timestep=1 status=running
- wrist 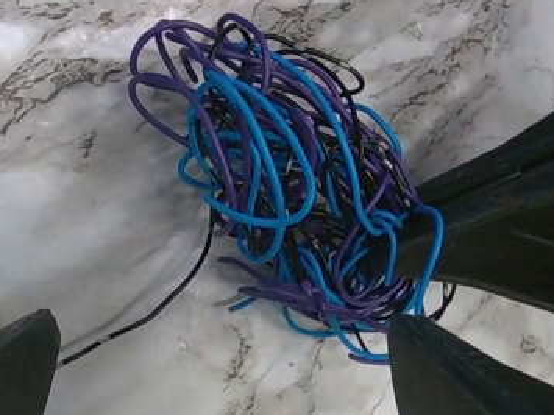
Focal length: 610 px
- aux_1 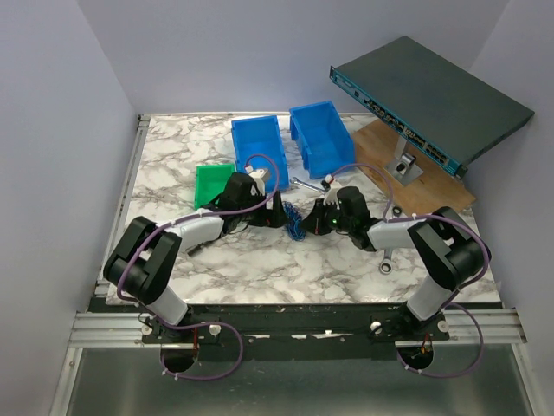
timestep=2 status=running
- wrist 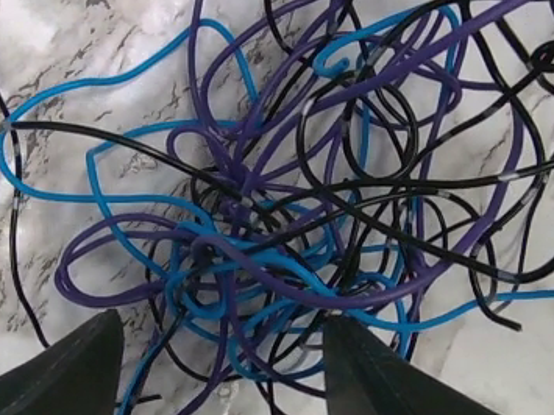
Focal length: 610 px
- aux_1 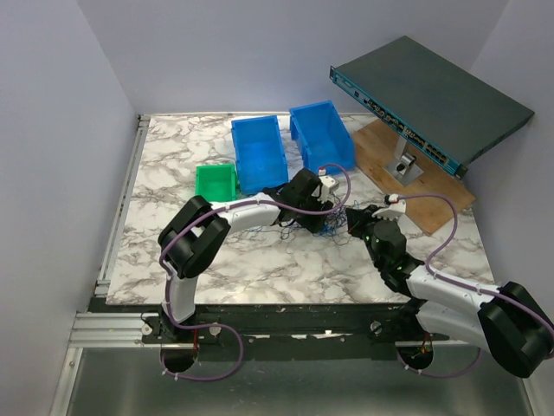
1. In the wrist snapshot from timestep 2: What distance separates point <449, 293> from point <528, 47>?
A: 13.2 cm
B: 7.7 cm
B: 7.7 cm
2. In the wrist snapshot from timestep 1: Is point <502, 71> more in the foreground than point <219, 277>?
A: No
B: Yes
A: No
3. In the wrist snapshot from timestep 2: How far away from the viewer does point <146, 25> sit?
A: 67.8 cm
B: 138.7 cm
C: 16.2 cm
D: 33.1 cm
C: 16.2 cm
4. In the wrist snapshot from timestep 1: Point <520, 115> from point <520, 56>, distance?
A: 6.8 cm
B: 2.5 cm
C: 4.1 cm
B: 2.5 cm
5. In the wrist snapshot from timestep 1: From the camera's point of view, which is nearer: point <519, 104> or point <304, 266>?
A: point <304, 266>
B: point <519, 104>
A: point <304, 266>
